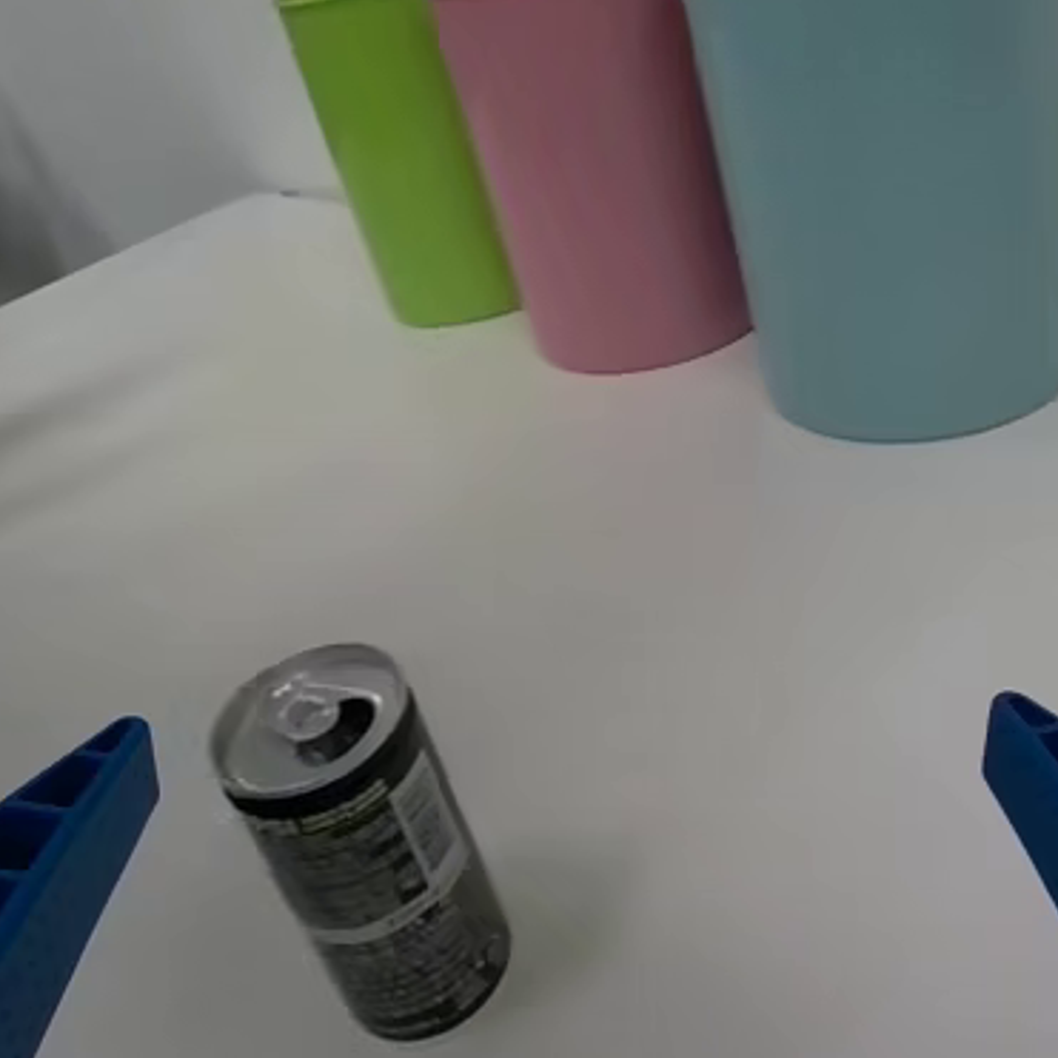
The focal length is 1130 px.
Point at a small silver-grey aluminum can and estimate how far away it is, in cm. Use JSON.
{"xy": [363, 842], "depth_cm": 27.4}
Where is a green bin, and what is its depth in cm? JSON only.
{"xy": [406, 115], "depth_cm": 68.7}
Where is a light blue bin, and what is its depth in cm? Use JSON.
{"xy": [902, 161], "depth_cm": 44.3}
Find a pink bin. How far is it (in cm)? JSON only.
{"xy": [591, 144], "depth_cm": 57.3}
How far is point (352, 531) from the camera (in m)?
0.559
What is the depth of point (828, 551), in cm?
45.6
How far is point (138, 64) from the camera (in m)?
1.232
